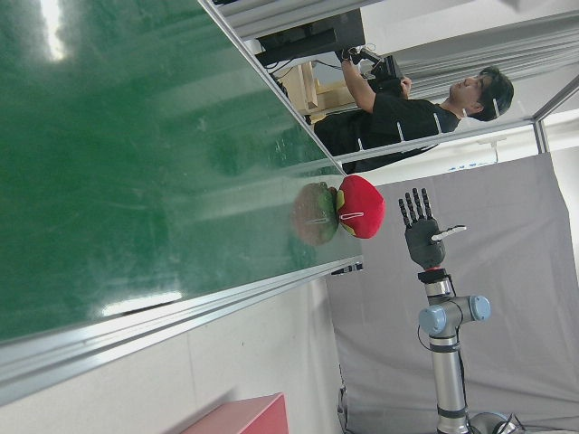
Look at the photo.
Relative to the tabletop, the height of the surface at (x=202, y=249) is 0.0 cm.
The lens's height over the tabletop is 12.5 cm.
